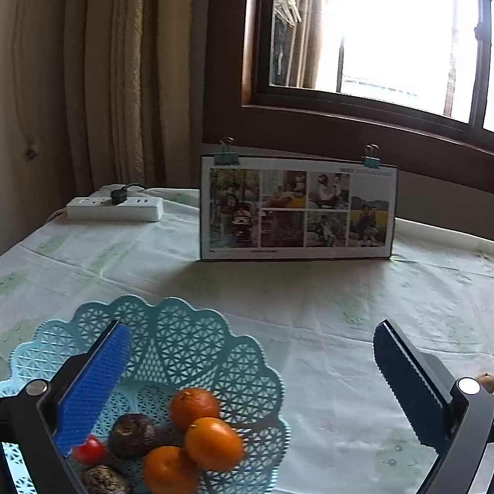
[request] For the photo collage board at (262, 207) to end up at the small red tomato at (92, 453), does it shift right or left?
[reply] left
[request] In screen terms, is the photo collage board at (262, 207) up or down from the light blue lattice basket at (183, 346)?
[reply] up
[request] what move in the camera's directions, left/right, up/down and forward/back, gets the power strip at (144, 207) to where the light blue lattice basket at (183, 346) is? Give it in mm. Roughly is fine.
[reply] right by 124, down by 149 and back by 252
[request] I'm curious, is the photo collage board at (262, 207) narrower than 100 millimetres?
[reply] no
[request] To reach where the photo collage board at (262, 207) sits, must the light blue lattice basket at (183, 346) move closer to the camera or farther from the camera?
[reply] farther
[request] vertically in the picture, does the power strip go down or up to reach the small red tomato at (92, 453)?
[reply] down
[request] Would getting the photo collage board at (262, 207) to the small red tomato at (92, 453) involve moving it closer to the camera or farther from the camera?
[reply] closer
